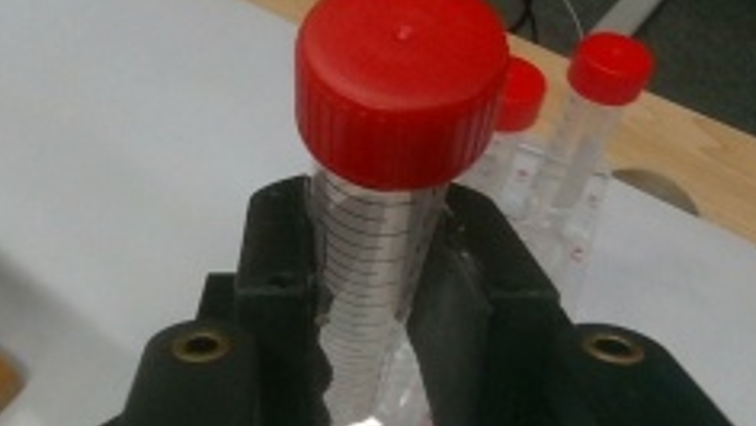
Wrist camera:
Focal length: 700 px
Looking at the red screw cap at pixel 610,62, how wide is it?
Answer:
About 0.019 metres.
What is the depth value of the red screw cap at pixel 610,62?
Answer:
About 0.188 metres.
